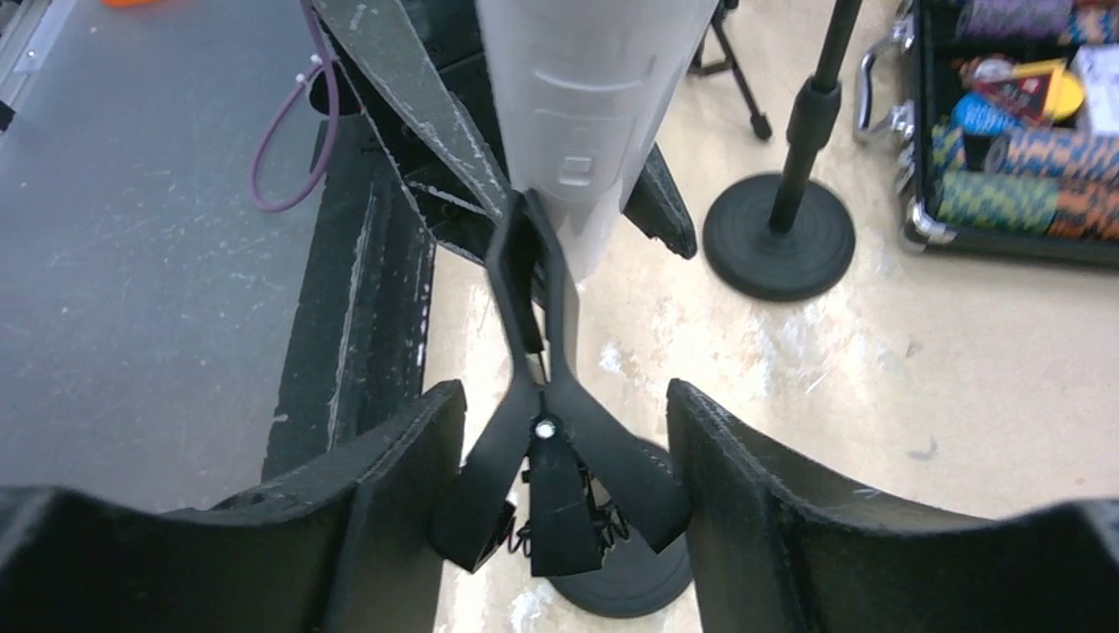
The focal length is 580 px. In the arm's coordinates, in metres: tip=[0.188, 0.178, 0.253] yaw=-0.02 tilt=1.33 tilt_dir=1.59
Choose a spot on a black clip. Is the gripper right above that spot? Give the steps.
Black clip: pixel (553, 427)
Where the gripper would land: (562, 425)
Offset right in the image ≈ 0.003 m
Offset up in the image ≈ -0.012 m
Image right, in the arm's axes = (cos(yaw), sin(yaw)) = (cos(-0.02), sin(-0.02)) = (1.000, -0.020)
Image up, in the arm's axes = (-sin(yaw), cos(yaw)) = (0.020, 1.000)
Move = offset right * image right + offset up * image up = 0.003 * (1.000, -0.020) + (-0.012) * (0.020, 1.000) = (0.003, -0.012) m
Target = tip + move = (0.188, 0.178) + (0.003, -0.012) = (0.191, 0.166) m
Length of the move = sqrt(0.003^2 + (-0.012)^2) = 0.012 m
Lined up (within 0.02 m)? 0.012 < 0.02, so yes
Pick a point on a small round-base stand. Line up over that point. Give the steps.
Small round-base stand: pixel (643, 579)
Where the gripper would land: (562, 425)
Offset right in the image ≈ 0.014 m
Offset up in the image ≈ -0.015 m
Image right, in the arm's axes = (cos(yaw), sin(yaw)) = (cos(-0.02), sin(-0.02)) = (1.000, -0.020)
Image up, in the arm's axes = (-sin(yaw), cos(yaw)) = (0.020, 1.000)
Move = offset right * image right + offset up * image up = 0.014 * (1.000, -0.020) + (-0.015) * (0.020, 1.000) = (0.014, -0.015) m
Target = tip + move = (0.188, 0.178) + (0.014, -0.015) = (0.202, 0.163) m
Length of the move = sqrt(0.014^2 + (-0.015)^2) = 0.021 m
Lined up before the move (within 0.02 m)? 0.021 >= 0.02, so no
